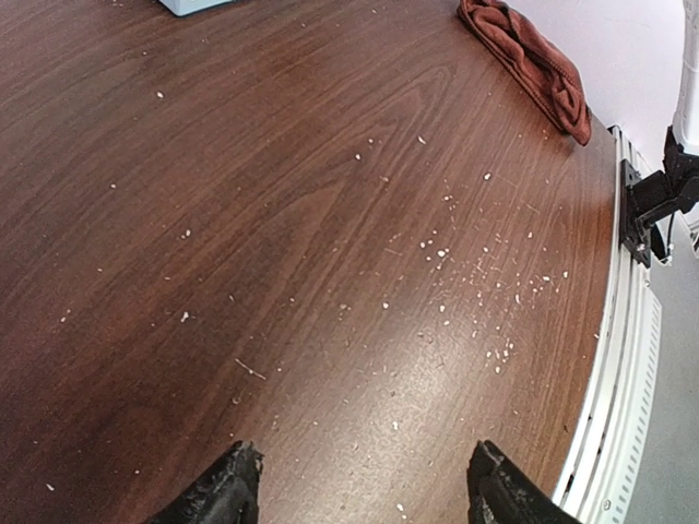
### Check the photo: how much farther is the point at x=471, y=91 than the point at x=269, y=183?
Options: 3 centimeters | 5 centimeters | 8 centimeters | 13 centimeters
13 centimeters

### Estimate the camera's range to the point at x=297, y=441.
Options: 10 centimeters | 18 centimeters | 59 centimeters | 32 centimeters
18 centimeters

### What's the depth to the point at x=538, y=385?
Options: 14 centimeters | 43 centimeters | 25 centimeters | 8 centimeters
25 centimeters

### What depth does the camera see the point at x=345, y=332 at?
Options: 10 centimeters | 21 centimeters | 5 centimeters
21 centimeters

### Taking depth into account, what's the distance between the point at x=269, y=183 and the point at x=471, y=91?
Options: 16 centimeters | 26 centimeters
26 centimeters

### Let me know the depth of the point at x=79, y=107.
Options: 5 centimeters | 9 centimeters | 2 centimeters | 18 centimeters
18 centimeters

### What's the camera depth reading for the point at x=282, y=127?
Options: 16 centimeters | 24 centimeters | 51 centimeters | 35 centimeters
24 centimeters

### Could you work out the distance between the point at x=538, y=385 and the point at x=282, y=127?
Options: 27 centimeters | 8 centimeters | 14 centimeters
27 centimeters

